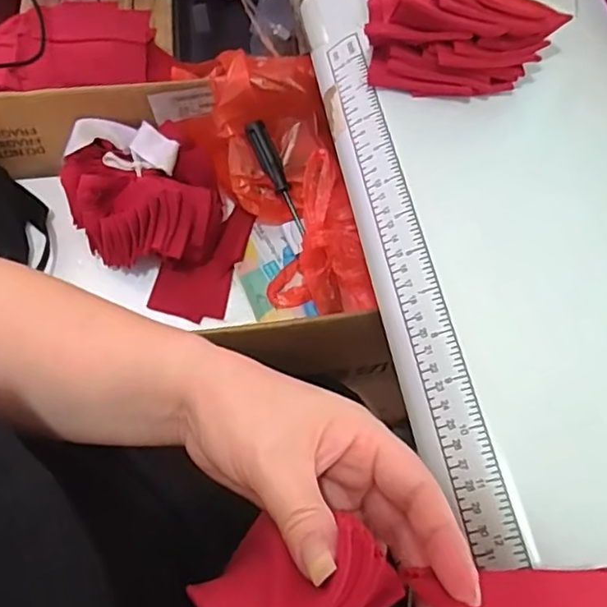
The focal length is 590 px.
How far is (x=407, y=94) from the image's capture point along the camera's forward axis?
0.38 metres

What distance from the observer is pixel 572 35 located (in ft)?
1.32

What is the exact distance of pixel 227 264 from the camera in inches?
26.34

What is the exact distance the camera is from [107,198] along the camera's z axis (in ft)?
2.04

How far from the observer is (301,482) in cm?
23.8

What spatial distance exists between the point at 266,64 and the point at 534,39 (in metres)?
0.35

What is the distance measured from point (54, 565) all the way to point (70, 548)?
0.042 feet

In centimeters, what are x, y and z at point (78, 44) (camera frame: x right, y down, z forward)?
(-30.0, -34.5, 74.7)

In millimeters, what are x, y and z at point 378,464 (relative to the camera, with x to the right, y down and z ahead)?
(30, 67, 252)

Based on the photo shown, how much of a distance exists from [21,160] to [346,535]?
651 millimetres

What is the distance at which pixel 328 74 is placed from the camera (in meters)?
0.41

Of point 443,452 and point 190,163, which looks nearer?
point 443,452

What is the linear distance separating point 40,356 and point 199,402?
0.302ft

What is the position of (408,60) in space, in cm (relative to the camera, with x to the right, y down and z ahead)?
(6.6, -15.3, 37.0)

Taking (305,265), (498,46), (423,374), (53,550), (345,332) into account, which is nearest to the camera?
(53,550)

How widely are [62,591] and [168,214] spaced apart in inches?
17.21

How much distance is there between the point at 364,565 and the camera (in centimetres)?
21.3

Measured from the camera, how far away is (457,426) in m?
0.31

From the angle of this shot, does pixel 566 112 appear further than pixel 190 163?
No

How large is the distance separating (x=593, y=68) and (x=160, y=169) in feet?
1.36

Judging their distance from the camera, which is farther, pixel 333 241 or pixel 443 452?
pixel 333 241

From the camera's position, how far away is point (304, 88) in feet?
2.08

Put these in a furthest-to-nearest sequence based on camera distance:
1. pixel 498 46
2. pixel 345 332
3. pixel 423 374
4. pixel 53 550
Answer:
pixel 345 332 → pixel 498 46 → pixel 423 374 → pixel 53 550
